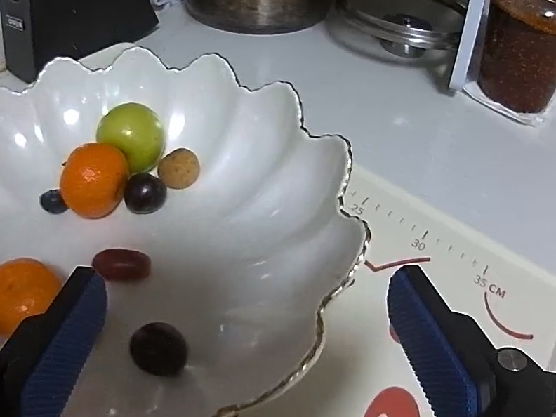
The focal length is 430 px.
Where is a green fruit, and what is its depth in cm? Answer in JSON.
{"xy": [132, 128], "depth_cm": 27.5}
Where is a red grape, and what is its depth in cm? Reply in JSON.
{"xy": [120, 264], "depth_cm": 22.6}
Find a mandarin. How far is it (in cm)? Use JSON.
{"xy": [95, 180], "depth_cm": 24.8}
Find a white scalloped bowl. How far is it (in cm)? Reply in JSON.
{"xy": [260, 224], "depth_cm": 25.8}
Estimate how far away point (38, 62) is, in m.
0.392
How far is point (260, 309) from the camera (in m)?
0.214
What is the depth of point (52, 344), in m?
0.080
